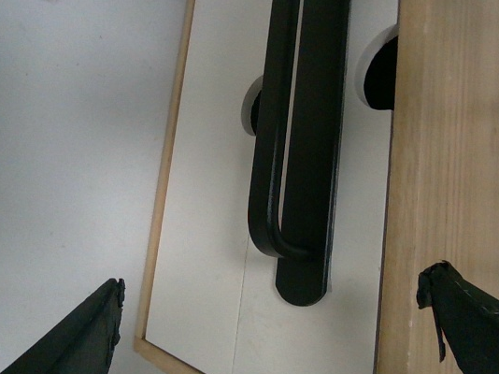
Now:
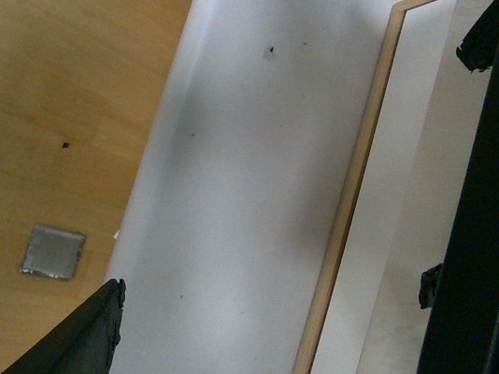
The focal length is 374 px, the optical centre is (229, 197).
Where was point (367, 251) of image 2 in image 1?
[183, 171]
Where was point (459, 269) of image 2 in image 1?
on the gripper
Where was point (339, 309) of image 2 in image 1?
[167, 231]
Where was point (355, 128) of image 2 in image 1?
[169, 66]
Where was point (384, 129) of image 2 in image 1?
[190, 61]
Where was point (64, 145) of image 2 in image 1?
out of view
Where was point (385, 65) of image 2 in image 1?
[189, 6]
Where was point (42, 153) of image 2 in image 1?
out of view
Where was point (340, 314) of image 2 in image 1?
[168, 236]
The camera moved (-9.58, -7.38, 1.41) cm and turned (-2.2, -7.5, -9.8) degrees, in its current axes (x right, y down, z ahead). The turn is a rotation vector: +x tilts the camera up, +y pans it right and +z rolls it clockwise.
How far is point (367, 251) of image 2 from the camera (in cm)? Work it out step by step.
In image 1: (183, 171)
Lens distortion: small
Without the rotation = (183, 171) rotated by (2.2, 7.5, 9.8) degrees = (238, 154)
Shift in x = 238 - 367 = -129 px
Pixels from centre = 238 - 229 = 9 px
Depth = (focal length · move right - pixels from centre · move ahead) / shift = (374 · (-9.58) - 9 · 1.41) / (-129) = (-3582.92 - 12.69) / (-129) = -3595.61 / (-129) = 27.9 cm
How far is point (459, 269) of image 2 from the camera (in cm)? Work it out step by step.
In image 1: it moves with the camera, so can't triangulate
Depth by eye ≈ 7.8 cm
